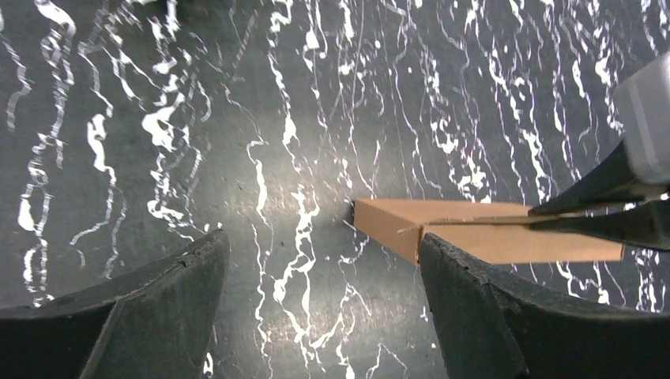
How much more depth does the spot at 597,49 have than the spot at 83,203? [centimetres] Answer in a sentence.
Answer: The extra depth of the spot at 597,49 over the spot at 83,203 is 20.6 cm.
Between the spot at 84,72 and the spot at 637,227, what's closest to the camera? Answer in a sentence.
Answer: Of the spot at 84,72 and the spot at 637,227, the lower depth value goes to the spot at 637,227.
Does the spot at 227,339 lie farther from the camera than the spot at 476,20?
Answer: nope
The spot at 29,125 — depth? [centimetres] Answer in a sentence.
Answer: The photo places the spot at 29,125 at a depth of 29.7 cm.
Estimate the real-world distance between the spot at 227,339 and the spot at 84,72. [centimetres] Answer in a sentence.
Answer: The distance separating the spot at 227,339 and the spot at 84,72 is roughly 28.2 cm.
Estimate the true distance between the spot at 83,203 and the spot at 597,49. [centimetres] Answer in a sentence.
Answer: distance from the spot at 83,203 to the spot at 597,49 is roughly 69.1 cm
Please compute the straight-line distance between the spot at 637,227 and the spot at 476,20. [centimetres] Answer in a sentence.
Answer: The spot at 637,227 and the spot at 476,20 sit about 37.5 cm from each other.
